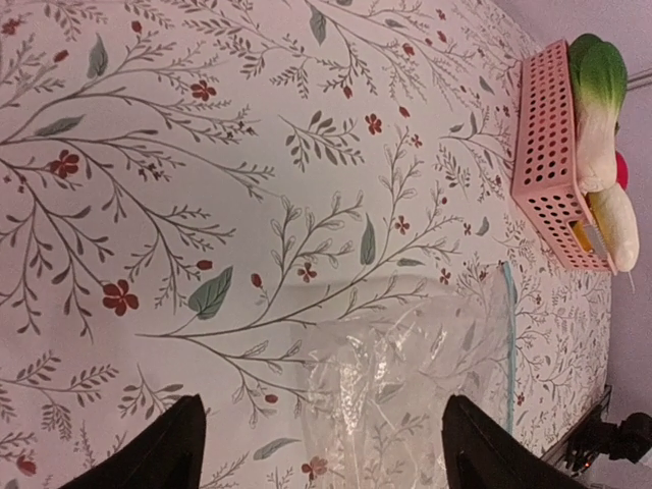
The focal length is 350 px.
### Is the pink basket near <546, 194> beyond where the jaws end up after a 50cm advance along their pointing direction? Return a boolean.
False

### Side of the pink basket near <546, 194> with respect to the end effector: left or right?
Right, no doubt.

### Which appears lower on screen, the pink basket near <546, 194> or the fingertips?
The fingertips are lower in the camera image.

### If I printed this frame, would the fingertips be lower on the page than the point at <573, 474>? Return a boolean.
False.

